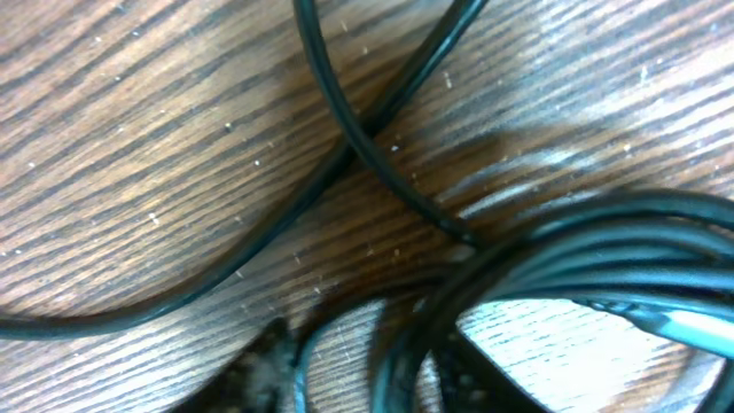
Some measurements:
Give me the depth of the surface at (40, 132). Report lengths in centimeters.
8.0cm
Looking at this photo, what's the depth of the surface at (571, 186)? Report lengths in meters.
0.077m
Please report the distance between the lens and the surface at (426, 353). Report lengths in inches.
3.7in
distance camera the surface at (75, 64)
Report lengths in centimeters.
7.4cm
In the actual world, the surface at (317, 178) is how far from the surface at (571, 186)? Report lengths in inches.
2.1in
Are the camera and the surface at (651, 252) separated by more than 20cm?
No
